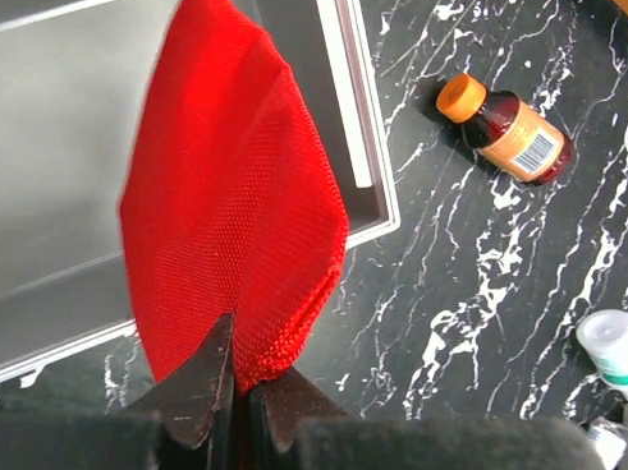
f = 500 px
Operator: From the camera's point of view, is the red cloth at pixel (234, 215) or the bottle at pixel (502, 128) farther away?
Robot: The bottle.
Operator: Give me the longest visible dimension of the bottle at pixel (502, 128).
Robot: 10.2 cm.
